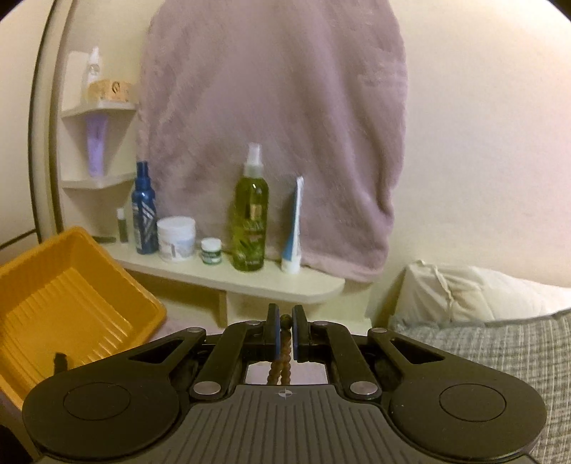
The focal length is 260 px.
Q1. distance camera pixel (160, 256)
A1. 40.7 centimetres

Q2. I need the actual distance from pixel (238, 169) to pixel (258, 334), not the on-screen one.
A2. 33.0 centimetres

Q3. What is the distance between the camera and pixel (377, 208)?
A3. 37.5 centimetres

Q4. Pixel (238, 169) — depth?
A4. 38.2 centimetres

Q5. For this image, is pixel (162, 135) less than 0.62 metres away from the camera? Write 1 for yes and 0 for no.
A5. 1

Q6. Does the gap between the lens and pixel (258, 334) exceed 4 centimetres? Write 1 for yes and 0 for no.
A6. 1

